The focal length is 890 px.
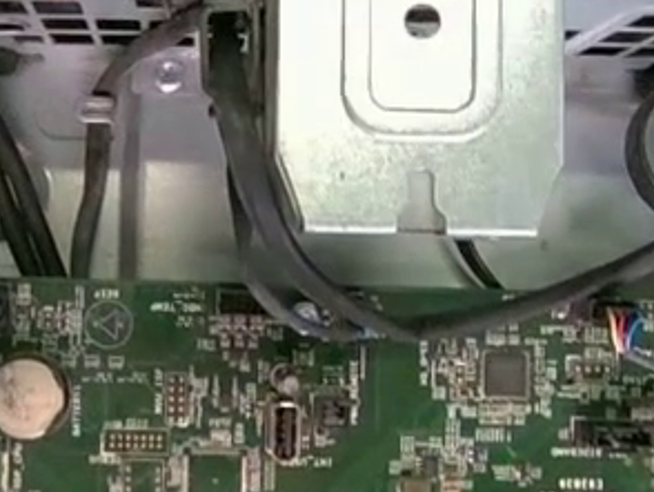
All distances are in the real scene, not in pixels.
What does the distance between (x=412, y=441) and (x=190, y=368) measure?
60 millimetres

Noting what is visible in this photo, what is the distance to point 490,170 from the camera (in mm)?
153

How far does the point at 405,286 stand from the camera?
247 mm

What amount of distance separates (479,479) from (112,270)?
0.11m

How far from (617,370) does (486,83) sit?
117 mm

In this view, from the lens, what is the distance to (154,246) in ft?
0.78

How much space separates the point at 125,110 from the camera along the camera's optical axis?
238mm

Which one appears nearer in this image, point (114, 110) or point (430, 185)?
point (430, 185)

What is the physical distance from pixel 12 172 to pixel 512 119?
0.14 meters

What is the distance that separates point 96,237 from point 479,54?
0.12m

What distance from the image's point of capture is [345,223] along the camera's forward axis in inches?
5.88

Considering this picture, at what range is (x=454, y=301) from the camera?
23.6cm

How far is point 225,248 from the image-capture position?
24.1cm

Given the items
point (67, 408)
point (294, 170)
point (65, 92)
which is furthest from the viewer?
point (65, 92)

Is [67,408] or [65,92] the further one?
[65,92]

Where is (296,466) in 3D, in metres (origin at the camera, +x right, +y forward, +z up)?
(-0.008, 0.228, -0.056)

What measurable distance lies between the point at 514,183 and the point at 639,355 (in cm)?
10.8

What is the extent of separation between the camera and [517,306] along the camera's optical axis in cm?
23.0

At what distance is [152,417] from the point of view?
0.730 feet

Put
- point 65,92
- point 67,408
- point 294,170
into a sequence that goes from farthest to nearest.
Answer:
point 65,92
point 67,408
point 294,170

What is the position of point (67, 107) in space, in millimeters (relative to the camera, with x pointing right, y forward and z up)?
(-72, 239, 39)

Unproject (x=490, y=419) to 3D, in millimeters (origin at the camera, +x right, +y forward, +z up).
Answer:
(41, 236, -44)

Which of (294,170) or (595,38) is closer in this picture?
(294,170)
